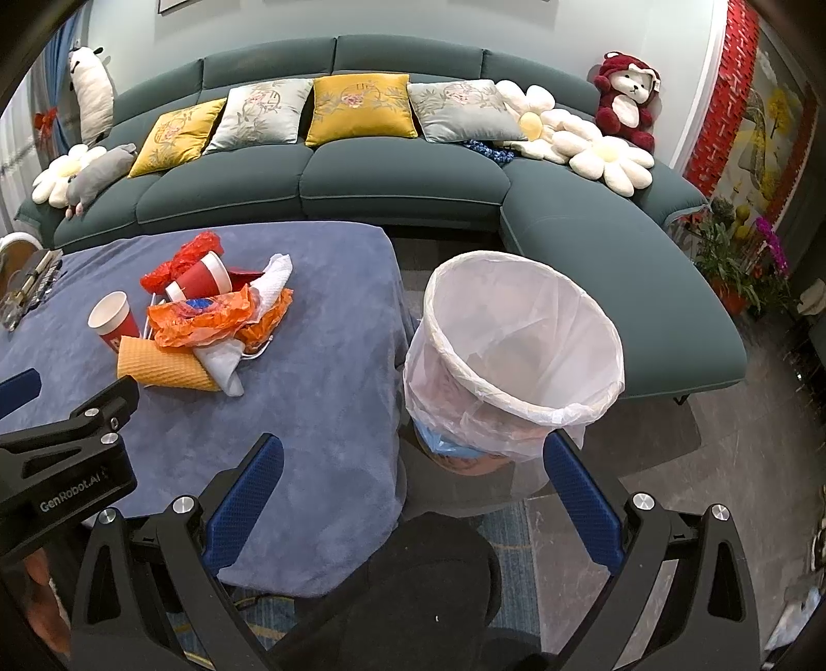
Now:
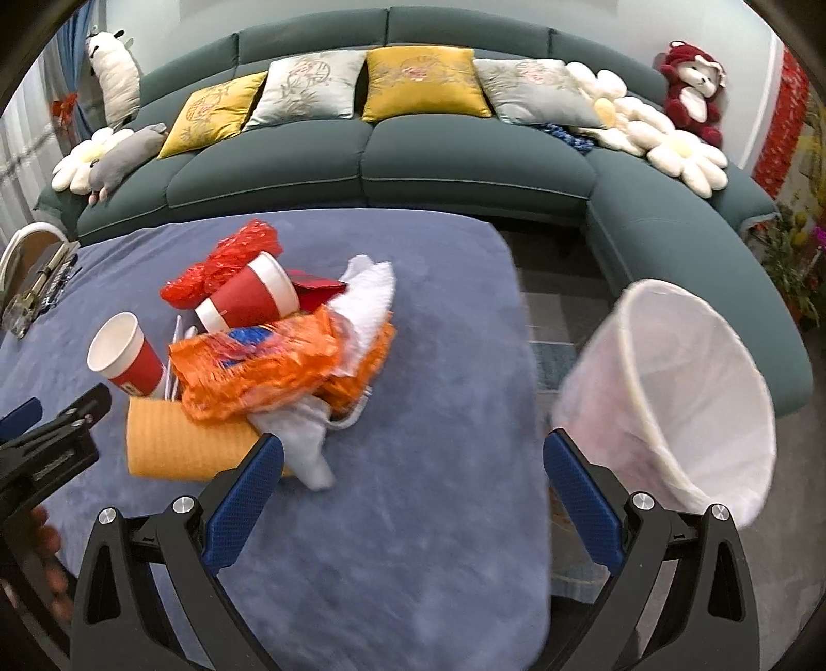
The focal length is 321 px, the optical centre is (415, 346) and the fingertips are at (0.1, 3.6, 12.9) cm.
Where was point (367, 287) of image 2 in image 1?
[273, 271]
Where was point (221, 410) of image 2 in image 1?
[177, 342]
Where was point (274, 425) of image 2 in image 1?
[209, 354]
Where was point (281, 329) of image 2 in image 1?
[219, 299]
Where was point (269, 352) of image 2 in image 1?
[209, 311]
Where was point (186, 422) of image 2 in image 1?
[155, 350]
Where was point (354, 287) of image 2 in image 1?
[266, 272]
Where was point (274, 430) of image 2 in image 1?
[208, 357]
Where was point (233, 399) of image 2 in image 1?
[185, 336]
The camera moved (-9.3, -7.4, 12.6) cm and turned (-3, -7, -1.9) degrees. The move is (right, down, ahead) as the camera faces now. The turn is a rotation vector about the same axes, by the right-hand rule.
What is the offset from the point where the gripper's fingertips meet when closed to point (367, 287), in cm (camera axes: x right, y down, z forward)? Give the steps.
In image 1: (273, 271)
Lens distortion: too large to triangulate
Depth ≈ 27.4 cm
Right of the camera = (x - centre x) * depth / focal length = (367 - 415) * 27.4 / 321 = -4.1 cm
Down from the camera = (y - centre y) * depth / focal length = (287 - 346) * 27.4 / 321 = -5.0 cm
Offset = (right, down, depth) - fingertips = (-4.1, -5.0, 27.4) - (0.1, 3.6, 12.9) = (-4.2, -8.6, 14.5) cm
Would the fingertips close on that exact spot? no
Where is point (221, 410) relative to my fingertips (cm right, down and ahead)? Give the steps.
In image 1: (177, 342)
Lens distortion: too large to triangulate
Depth ≈ 19.3 cm
Right of the camera ≈ -13.6 cm
Down from the camera ≈ 4.5 cm
Offset = (right, down, depth) - fingertips = (-13.6, 4.5, 19.3) - (0.1, 3.6, 12.9) = (-13.7, 0.9, 6.4) cm
Would the fingertips close on that exact spot? no
